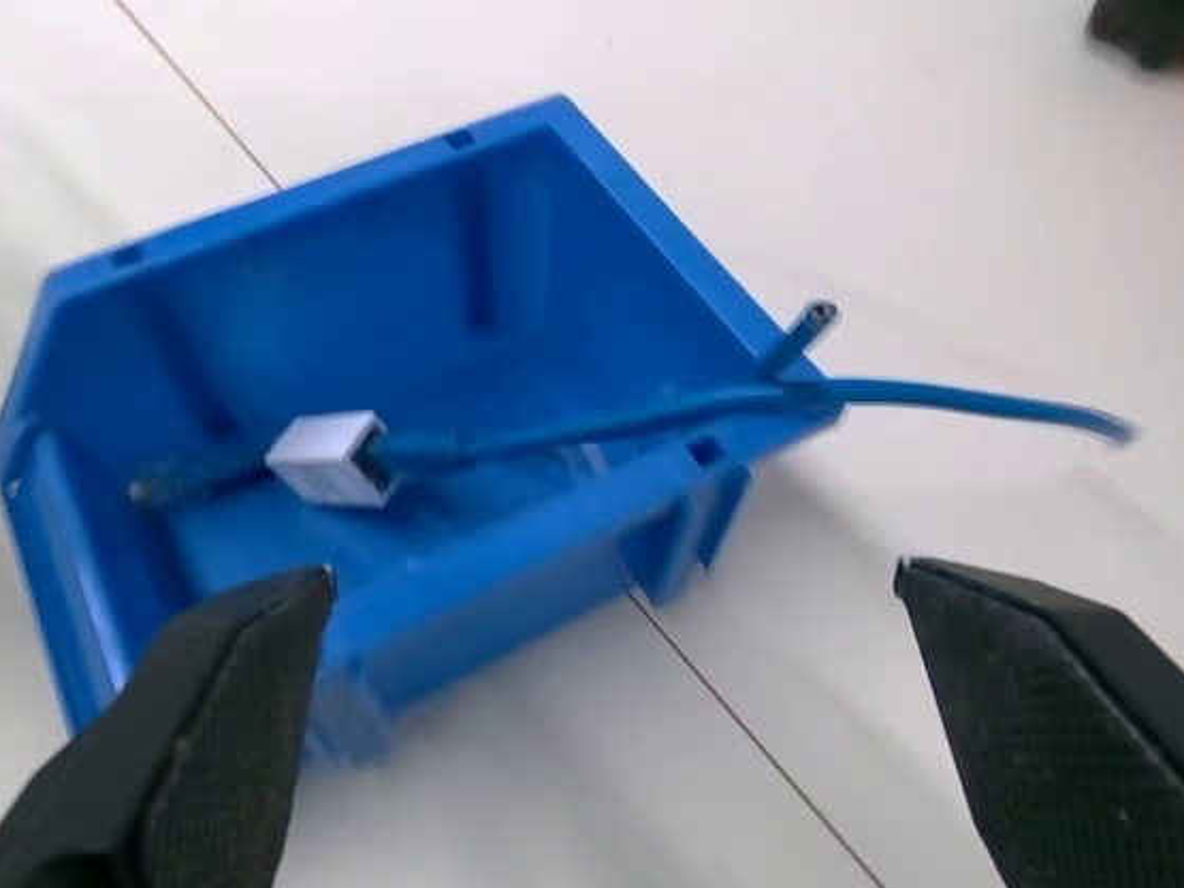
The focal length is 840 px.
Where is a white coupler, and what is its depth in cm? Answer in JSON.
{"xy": [329, 460], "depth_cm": 23.3}
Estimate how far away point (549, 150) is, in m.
0.232
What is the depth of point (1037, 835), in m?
0.075
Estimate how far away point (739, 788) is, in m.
0.220
